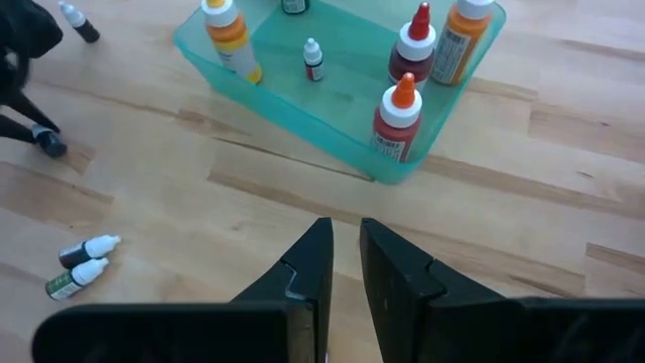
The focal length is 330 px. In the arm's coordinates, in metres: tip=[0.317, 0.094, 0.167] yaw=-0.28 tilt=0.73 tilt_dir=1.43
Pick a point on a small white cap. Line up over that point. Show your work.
Small white cap: pixel (312, 53)
Spot straight below the gripper: (359, 278)
Error right in the picture ≈ -0.036 m
Error up in the picture ≈ 0.205 m
Picture right, in the arm's axes = (cos(yaw), sin(yaw)) = (cos(-0.28), sin(-0.28)) = (0.961, -0.276)
Picture up, in the arm's axes = (-sin(yaw), cos(yaw)) = (0.276, 0.961)
Move = error right · picture right + error up · picture up = -0.036 · (0.961, -0.276) + 0.205 · (0.276, 0.961) = (0.022, 0.207) m
New position = tip + move = (0.317, 0.094) + (0.022, 0.207) = (0.339, 0.301) m
Length of the move = √(0.022² + 0.207²) = 0.208 m
Lined up to begin with (within 0.02 m)? 0.208 ≥ 0.02, so no
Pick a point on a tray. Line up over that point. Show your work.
Tray: pixel (324, 110)
Spot straight below the gripper: (359, 278)
Error right in the picture ≈ -0.030 m
Error up in the picture ≈ 0.165 m
Picture right, in the arm's axes = (cos(yaw), sin(yaw)) = (cos(-0.28), sin(-0.28)) = (0.961, -0.276)
Picture up, in the arm's axes = (-sin(yaw), cos(yaw)) = (0.276, 0.961)
Move = error right · picture right + error up · picture up = -0.030 · (0.961, -0.276) + 0.165 · (0.276, 0.961) = (0.017, 0.167) m
New position = tip + move = (0.317, 0.094) + (0.017, 0.167) = (0.334, 0.261) m
Length of the move = √(0.017² + 0.167²) = 0.168 m
Lined up to begin with (within 0.02 m)? 0.168 ≥ 0.02, so no
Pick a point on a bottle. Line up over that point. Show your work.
Bottle: pixel (227, 29)
Spot straight below the gripper: (359, 278)
Error right in the picture ≈ -0.104 m
Error up in the picture ≈ 0.199 m
Picture right, in the arm's axes = (cos(yaw), sin(yaw)) = (cos(-0.28), sin(-0.28)) = (0.961, -0.276)
Picture up, in the arm's axes = (-sin(yaw), cos(yaw)) = (0.276, 0.961)
Move = error right · picture right + error up · picture up = -0.104 · (0.961, -0.276) + 0.199 · (0.276, 0.961) = (-0.045, 0.220) m
New position = tip + move = (0.317, 0.094) + (-0.045, 0.220) = (0.272, 0.314) m
Length of the move = √((-0.045)² + 0.220²) = 0.225 m
Lined up to begin with (within 0.02 m)? 0.225 ≥ 0.02, so no
